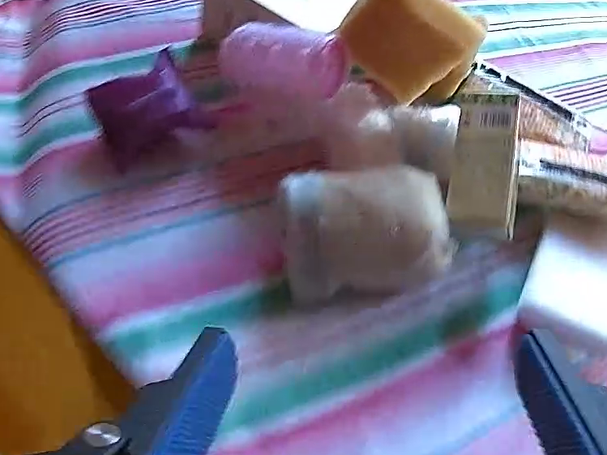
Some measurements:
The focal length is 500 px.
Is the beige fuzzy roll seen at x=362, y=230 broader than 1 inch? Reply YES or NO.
YES

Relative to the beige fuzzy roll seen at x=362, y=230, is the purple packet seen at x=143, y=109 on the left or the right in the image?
Left

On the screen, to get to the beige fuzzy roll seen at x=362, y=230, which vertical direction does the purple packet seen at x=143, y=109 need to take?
Down

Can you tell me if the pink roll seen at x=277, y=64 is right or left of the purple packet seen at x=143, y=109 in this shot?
Right

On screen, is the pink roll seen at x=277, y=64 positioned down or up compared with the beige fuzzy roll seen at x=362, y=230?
Up

